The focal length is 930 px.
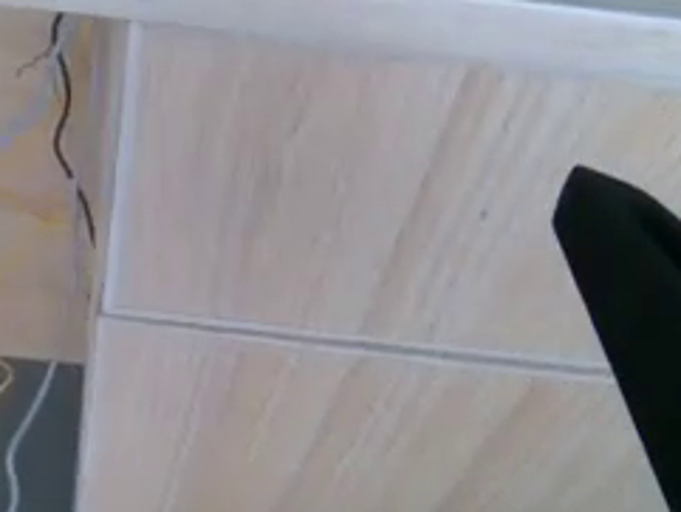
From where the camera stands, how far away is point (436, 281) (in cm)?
30.9

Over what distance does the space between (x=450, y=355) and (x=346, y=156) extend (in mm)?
106

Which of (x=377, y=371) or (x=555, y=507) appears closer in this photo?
(x=377, y=371)

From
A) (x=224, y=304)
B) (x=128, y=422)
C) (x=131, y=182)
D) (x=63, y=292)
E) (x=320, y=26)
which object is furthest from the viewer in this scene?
(x=63, y=292)

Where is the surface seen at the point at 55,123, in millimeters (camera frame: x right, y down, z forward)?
(-272, -128, 879)

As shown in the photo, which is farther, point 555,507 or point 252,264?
point 555,507

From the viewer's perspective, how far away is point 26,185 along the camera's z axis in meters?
0.940

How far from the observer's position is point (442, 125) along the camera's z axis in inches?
10.13

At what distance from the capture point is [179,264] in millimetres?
298

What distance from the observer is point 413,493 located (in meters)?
0.426

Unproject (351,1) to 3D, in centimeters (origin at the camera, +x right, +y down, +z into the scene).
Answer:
(0.3, -5.9, 22.4)

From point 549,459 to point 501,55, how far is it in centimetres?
21.3

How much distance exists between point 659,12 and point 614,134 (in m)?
0.039

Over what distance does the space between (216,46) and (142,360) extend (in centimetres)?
14.5

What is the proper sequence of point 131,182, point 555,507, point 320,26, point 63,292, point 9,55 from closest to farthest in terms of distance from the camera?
point 320,26 → point 131,182 → point 555,507 → point 9,55 → point 63,292

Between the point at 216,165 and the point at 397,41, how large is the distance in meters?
0.063

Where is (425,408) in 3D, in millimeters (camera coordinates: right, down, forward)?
(31, 58, 369)

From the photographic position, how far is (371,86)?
9.70 inches

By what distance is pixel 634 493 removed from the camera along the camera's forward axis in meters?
0.430

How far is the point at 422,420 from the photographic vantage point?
1.236 feet

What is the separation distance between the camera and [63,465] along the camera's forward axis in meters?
1.113

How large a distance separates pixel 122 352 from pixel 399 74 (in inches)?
6.02

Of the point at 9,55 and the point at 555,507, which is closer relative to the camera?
the point at 555,507
